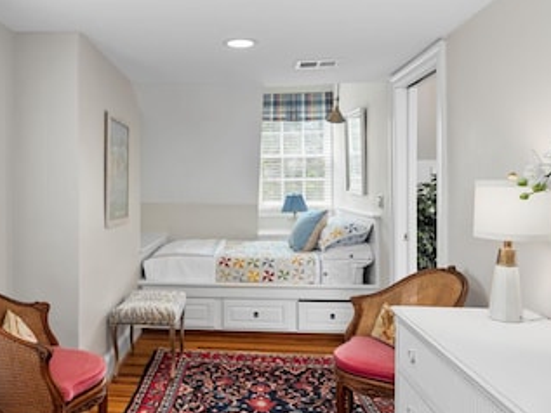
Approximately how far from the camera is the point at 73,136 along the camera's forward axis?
9.39ft

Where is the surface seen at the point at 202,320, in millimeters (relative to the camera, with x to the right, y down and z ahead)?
(-685, 1030, 4701)

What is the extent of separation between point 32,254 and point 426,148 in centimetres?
387

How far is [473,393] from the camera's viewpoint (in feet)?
5.22

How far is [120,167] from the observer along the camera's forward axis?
152 inches

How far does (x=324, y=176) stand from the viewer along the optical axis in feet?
22.6

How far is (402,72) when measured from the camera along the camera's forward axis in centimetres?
419

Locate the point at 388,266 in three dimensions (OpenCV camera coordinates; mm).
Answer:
(905, 496, 4614)

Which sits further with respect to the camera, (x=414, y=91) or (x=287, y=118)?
(x=287, y=118)

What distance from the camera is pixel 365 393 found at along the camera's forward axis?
8.83ft

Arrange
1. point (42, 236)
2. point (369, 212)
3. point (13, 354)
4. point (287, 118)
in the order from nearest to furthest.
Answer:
point (13, 354) < point (42, 236) < point (369, 212) < point (287, 118)

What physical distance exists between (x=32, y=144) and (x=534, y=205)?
8.18 ft

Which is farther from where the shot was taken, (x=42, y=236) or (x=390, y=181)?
(x=390, y=181)

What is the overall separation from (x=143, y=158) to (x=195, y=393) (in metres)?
2.87

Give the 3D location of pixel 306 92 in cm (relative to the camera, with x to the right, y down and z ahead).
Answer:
(35, -142, 658)

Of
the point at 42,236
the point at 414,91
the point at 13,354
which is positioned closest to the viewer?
the point at 13,354

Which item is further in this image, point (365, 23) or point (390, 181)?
point (390, 181)

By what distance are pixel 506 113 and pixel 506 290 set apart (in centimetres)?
91

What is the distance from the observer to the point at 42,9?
7.98 ft

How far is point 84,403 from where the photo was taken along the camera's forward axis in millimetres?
2286

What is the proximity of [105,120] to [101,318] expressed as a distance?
1.38 metres

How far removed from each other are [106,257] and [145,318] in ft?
1.68

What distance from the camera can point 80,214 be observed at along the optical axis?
2.93 metres
